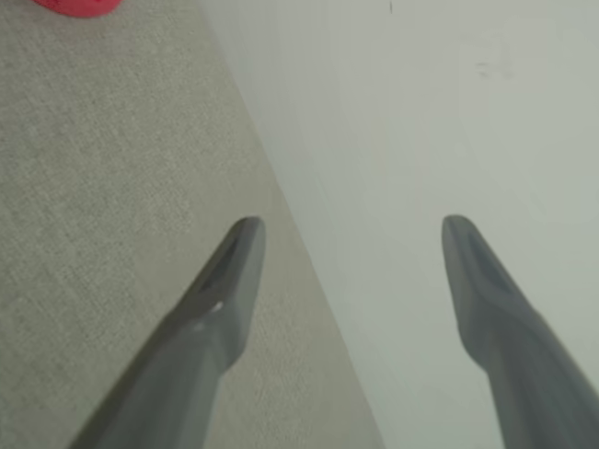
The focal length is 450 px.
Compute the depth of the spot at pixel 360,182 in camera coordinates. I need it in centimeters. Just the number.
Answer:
64.0
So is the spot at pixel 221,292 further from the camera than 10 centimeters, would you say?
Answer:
No
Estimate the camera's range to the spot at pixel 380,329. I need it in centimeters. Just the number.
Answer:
75.3
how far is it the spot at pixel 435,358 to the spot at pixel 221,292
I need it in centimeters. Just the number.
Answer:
75.4
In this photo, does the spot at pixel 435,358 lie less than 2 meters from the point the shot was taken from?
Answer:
Yes
